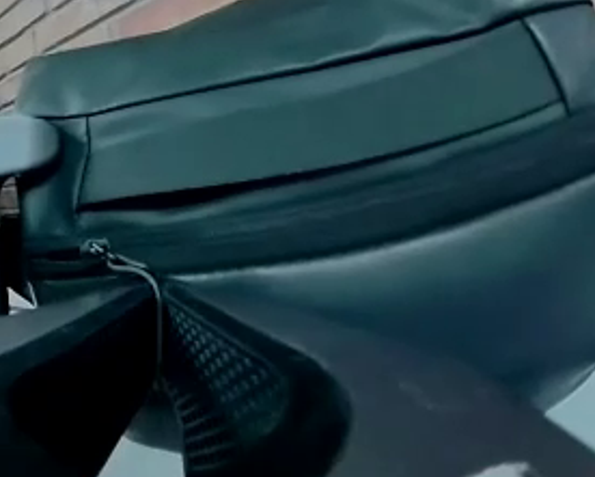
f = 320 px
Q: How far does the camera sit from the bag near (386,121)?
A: 117 mm
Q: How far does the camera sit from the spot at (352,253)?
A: 144 mm
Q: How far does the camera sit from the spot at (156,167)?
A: 127 mm
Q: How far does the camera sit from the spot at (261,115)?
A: 121 mm
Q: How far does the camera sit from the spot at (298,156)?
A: 121 mm
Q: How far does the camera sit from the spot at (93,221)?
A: 127 mm
